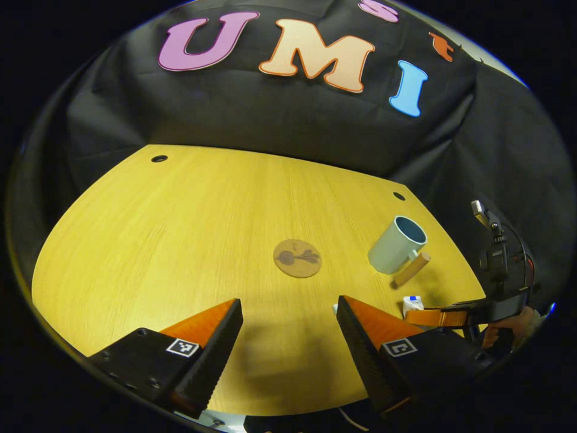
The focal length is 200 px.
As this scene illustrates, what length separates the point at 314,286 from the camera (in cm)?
27.9

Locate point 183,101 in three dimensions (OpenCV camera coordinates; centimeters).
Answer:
(-33.1, -41.0, 43.5)

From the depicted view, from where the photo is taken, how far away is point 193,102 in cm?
44.6

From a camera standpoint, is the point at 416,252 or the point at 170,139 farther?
the point at 170,139

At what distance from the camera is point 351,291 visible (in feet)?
0.929

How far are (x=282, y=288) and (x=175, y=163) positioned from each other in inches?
18.92

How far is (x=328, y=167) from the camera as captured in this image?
70.7 centimetres

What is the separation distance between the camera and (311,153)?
65.6 centimetres

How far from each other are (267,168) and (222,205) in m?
0.246

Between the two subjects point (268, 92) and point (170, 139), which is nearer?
point (268, 92)

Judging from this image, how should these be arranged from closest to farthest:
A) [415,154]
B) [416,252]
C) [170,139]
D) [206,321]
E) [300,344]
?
[206,321] < [300,344] < [416,252] < [170,139] < [415,154]

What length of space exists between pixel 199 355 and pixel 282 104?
0.652m

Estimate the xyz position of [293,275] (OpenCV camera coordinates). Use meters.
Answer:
(0.007, 0.103, 0.285)

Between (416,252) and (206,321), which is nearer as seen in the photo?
(206,321)

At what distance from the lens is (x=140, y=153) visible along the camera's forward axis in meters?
0.472

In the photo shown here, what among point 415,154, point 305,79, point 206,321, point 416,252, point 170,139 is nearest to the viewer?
point 206,321

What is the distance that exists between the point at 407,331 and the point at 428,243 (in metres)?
0.495

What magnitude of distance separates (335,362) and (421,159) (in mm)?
936

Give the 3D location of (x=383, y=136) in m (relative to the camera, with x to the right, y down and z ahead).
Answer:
(0.367, -0.356, 0.621)

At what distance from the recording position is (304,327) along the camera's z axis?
218 millimetres

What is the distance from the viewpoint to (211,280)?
243 mm

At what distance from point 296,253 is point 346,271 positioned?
0.322 feet

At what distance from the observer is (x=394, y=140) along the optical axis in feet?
2.087
